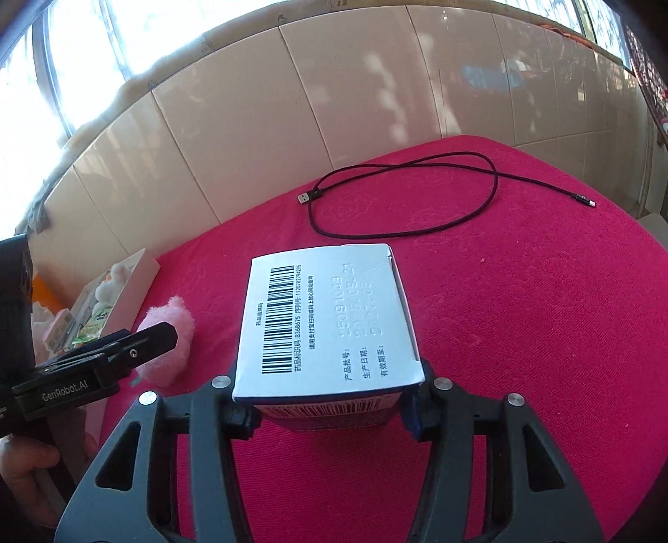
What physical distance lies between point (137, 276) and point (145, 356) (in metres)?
0.244

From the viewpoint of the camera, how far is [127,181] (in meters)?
0.292

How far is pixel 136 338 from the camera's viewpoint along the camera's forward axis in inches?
4.56

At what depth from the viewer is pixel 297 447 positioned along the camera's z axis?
0.118 metres

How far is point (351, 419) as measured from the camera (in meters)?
0.093

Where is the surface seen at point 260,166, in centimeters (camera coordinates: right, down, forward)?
(-10.2, -15.6, 34.2)

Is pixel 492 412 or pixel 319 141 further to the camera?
pixel 319 141

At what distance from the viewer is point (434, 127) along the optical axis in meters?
0.350

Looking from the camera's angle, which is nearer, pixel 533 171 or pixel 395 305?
pixel 395 305

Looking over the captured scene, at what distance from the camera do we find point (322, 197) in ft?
1.030

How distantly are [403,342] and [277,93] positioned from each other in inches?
13.79

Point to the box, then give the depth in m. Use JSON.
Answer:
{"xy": [325, 318], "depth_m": 0.081}

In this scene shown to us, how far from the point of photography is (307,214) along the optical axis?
295 millimetres

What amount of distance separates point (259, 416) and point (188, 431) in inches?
1.09

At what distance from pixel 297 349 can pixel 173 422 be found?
0.052 metres

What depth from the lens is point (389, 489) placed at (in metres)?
0.087

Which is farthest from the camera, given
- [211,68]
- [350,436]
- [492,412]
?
[211,68]

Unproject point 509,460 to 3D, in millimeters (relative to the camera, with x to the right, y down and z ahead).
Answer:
(47, 49, 42)
